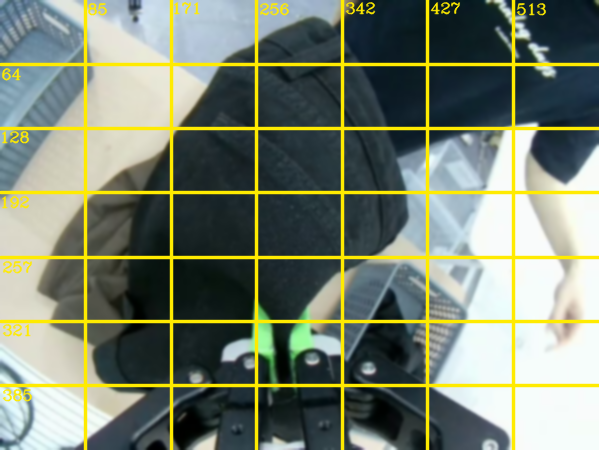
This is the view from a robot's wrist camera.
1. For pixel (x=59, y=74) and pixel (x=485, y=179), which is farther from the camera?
Pixel (x=485, y=179)
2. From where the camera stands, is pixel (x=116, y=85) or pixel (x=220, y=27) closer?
Pixel (x=116, y=85)
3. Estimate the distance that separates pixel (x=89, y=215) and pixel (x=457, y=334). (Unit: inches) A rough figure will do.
27 inches
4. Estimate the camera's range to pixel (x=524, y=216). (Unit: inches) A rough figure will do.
35 inches
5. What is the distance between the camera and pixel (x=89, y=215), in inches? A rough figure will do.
19 inches
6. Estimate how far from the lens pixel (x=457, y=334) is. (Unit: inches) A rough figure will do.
24 inches
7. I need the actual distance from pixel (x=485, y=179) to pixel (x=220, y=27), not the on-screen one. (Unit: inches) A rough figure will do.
74 inches
